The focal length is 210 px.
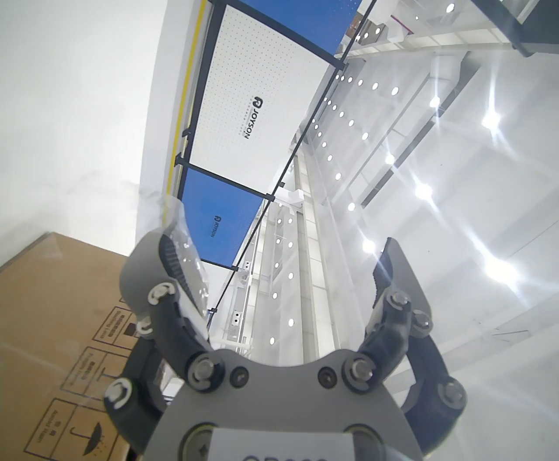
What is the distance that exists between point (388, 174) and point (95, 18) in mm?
6694

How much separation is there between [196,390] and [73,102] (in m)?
0.27

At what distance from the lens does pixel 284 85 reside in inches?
73.27

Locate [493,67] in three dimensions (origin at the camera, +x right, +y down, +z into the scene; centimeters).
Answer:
(434.4, -340.2, 377.2)

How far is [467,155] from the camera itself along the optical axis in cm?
435.0

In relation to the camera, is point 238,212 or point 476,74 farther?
point 476,74

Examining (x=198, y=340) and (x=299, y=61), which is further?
(x=299, y=61)

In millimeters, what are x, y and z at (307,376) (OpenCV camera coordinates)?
(7, 43, 60)

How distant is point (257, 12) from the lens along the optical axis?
5.065ft

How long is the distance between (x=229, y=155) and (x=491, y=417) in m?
5.66

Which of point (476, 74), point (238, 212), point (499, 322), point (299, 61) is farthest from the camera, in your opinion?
point (476, 74)

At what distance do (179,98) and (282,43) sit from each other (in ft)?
3.23

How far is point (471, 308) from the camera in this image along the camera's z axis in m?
3.75

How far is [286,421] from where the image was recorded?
0.05 m

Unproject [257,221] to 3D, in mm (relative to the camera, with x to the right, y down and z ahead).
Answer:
(-354, -122, 2768)

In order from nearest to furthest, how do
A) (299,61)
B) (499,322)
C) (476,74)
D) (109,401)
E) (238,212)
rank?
(109,401)
(299,61)
(238,212)
(499,322)
(476,74)

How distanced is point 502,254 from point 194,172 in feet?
17.33

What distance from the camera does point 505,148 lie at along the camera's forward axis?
368.0 centimetres

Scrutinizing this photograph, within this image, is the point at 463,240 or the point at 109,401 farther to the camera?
the point at 463,240

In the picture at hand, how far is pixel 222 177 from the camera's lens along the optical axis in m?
2.40

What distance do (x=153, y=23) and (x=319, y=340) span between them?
21.871ft

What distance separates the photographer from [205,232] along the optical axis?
9.360ft

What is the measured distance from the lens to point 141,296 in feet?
0.27
